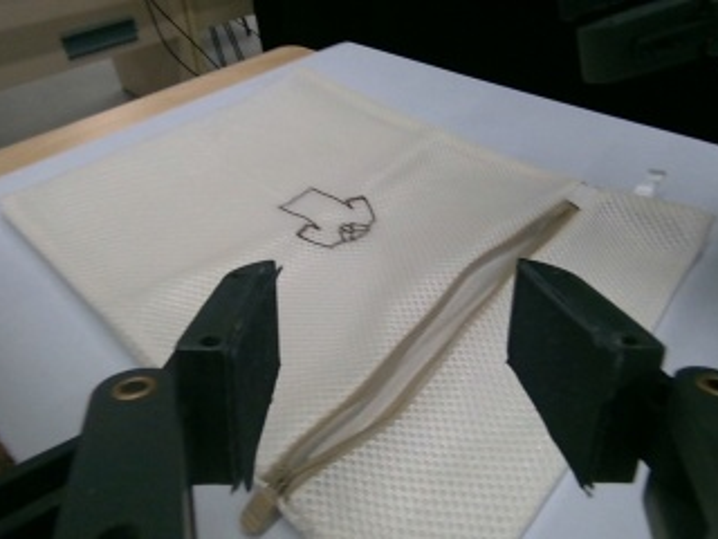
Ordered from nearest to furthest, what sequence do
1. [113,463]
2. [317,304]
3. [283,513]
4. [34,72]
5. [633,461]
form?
1. [113,463]
2. [633,461]
3. [283,513]
4. [317,304]
5. [34,72]

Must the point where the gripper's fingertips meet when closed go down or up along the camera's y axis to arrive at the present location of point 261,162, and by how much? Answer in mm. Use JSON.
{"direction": "up", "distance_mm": 91}

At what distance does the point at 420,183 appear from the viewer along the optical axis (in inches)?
14.11

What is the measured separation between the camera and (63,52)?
123.5 cm

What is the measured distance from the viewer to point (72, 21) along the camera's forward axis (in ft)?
3.989

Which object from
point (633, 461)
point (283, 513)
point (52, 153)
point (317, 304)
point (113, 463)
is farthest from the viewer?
point (52, 153)

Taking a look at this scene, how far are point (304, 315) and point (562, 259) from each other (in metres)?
0.159

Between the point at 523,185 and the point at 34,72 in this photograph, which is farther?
the point at 34,72

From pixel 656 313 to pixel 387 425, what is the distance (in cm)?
16.2

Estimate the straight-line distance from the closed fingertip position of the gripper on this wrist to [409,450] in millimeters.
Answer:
120

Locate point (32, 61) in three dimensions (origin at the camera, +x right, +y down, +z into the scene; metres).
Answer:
(-0.821, -0.522, 1.192)

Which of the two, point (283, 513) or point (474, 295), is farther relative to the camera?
point (474, 295)

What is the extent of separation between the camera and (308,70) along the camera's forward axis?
19.79 inches

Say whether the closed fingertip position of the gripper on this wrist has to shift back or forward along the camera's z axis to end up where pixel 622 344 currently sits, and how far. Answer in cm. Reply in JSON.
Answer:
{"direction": "back", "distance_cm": 4.2}

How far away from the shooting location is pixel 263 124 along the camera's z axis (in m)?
0.427

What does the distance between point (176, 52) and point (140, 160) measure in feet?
4.203

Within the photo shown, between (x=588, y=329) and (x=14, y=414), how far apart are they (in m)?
0.253

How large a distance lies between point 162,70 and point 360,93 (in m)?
1.396

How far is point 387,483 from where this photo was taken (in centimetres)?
19.9

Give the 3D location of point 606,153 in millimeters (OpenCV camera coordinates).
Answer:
(196, -91, 389)

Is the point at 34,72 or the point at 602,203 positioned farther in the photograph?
the point at 34,72

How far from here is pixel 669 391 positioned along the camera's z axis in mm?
69

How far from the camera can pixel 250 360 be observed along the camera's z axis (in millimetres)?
78

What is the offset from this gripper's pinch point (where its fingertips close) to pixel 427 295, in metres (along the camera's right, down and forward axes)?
(0.032, 0.007, 0.162)

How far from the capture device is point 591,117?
0.433 metres

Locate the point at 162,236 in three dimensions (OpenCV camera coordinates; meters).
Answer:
(-0.129, -0.021, 0.315)

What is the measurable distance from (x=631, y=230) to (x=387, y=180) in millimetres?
166
